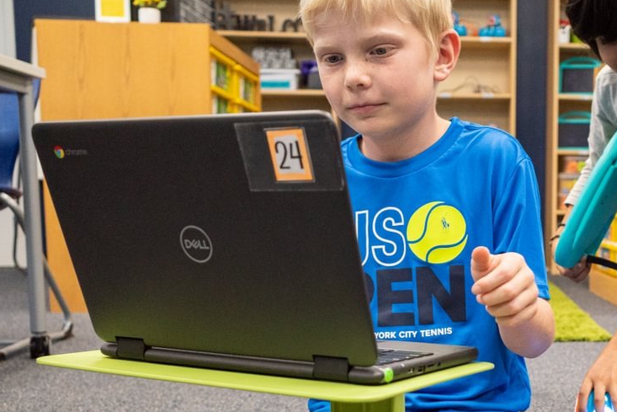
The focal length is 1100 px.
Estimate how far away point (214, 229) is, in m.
0.896
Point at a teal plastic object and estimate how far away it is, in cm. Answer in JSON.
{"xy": [601, 201], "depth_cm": 156.0}
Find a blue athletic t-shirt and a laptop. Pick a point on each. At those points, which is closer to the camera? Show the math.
Blue athletic t-shirt: pixel (437, 258), depth ≈ 114.6 cm
Laptop: pixel (224, 244), depth ≈ 89.8 cm
Comparison: 89.8 < 114.6
Answer: laptop
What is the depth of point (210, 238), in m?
0.901
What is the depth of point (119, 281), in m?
0.975
